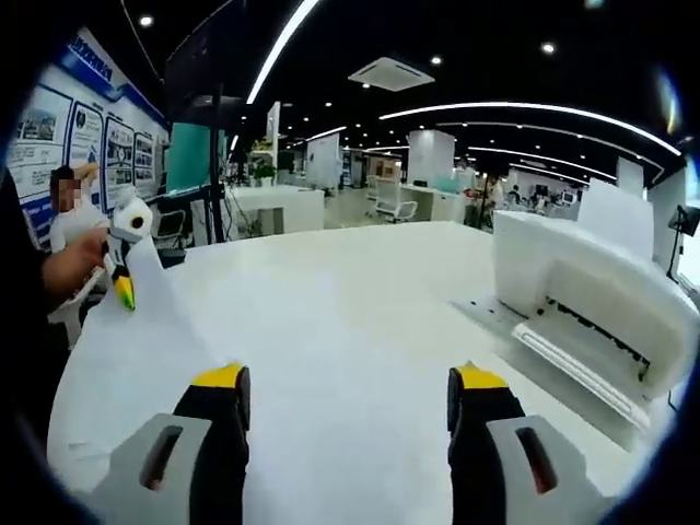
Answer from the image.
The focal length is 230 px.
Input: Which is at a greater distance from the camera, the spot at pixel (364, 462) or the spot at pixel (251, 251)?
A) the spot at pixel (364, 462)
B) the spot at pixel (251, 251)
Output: B
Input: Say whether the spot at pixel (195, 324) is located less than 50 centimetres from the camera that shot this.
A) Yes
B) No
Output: A
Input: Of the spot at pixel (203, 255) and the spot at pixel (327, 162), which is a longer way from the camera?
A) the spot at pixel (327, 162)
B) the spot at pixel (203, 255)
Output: A
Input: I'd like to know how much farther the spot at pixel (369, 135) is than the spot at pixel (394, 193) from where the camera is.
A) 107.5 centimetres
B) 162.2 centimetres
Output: B
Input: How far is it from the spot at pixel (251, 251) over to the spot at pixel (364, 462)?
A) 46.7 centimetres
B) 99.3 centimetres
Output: A
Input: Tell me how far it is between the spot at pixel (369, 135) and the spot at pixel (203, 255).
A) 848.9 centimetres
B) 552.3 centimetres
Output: B
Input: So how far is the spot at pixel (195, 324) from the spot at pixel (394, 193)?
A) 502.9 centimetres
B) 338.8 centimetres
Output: B
